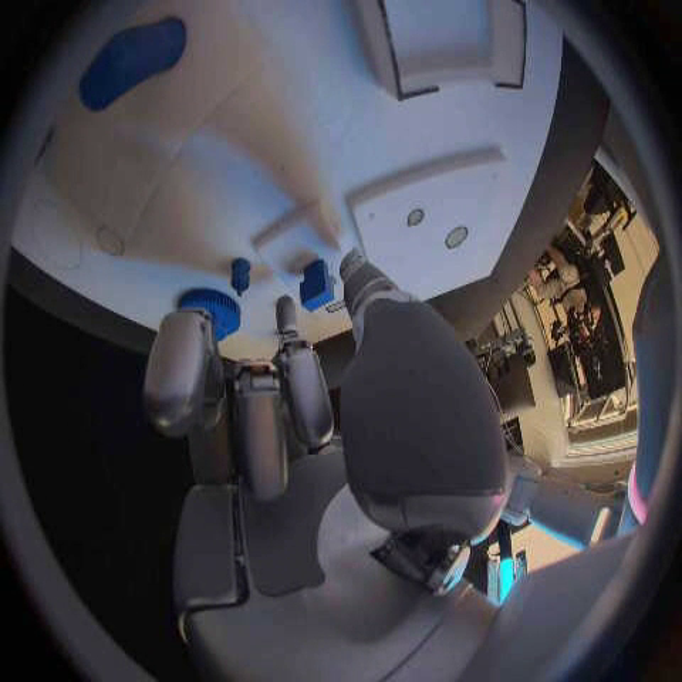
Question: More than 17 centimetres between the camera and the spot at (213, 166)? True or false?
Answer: false

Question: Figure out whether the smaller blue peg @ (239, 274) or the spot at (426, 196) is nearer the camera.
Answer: the spot at (426, 196)

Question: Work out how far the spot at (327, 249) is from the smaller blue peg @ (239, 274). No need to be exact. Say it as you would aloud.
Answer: seven centimetres

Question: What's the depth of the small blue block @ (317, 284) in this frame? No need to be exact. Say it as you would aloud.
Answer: thirteen centimetres

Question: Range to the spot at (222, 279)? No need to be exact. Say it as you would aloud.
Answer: fourteen centimetres

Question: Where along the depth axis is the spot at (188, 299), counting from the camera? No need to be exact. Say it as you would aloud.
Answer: thirteen centimetres

